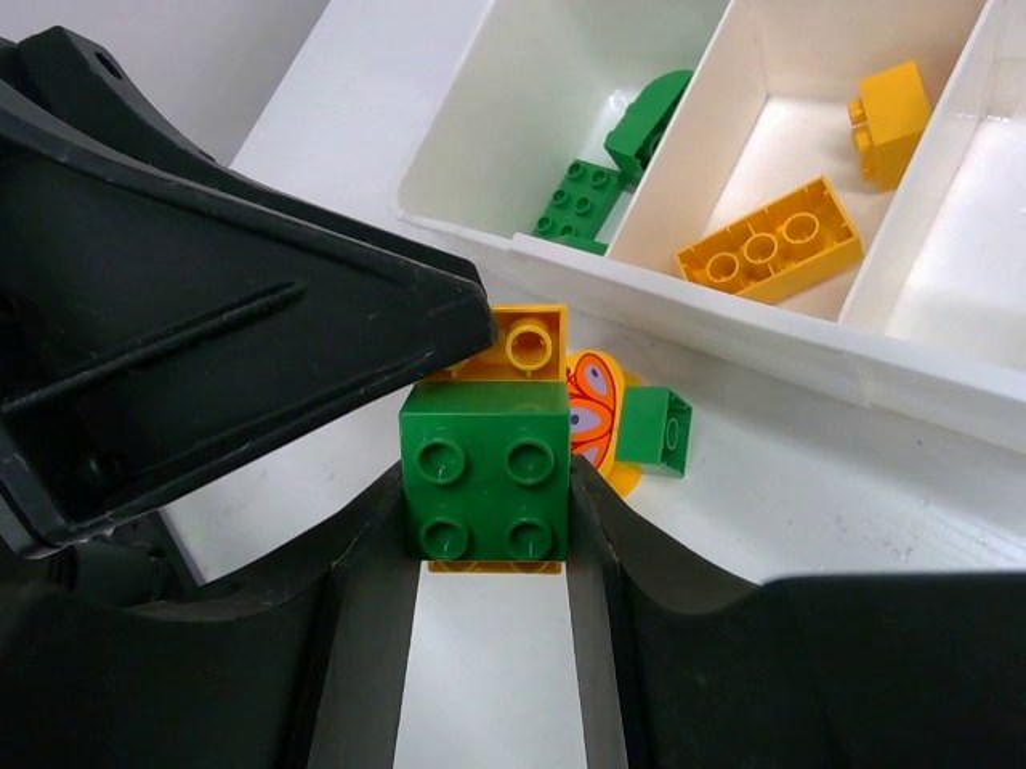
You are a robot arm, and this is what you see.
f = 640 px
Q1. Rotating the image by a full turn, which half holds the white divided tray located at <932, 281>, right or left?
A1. right

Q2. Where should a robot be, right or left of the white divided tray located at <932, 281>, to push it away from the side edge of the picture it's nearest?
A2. right

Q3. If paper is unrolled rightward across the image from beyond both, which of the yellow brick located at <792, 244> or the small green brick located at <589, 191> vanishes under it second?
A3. the yellow brick

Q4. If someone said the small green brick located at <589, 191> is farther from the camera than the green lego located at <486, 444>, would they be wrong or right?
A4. right

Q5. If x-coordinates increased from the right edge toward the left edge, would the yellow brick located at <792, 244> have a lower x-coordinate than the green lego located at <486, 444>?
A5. yes

